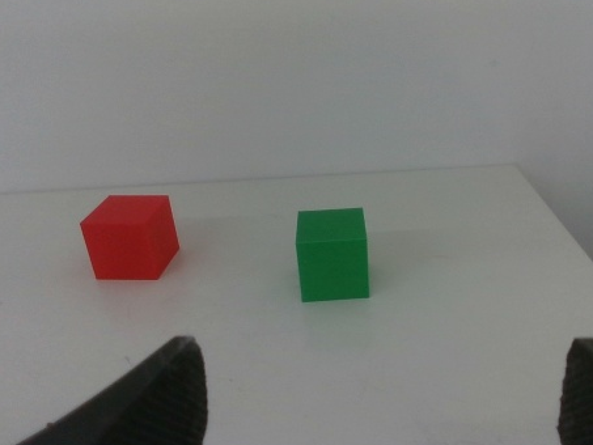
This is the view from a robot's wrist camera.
How wide is the red cube, for grasping purposes? Give it in millimetres. Number only. -> 73
